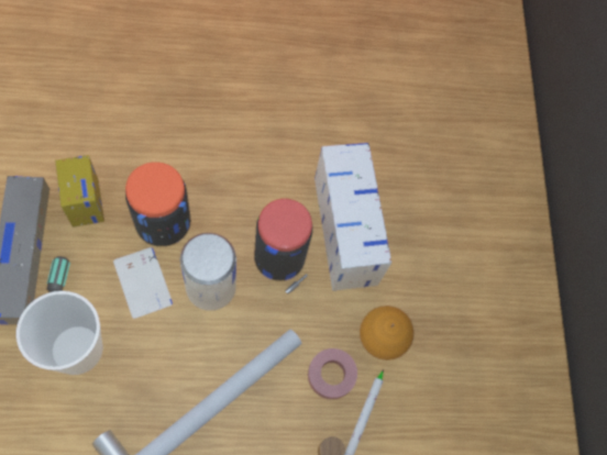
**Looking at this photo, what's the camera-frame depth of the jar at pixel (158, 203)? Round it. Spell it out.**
eighty-nine centimetres

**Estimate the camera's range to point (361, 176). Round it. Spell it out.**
ninety-five centimetres

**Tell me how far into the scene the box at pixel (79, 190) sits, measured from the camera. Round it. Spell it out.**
ninety-four centimetres

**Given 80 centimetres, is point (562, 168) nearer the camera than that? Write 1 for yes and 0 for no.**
0

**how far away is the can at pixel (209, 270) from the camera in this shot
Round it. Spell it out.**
eighty-six centimetres

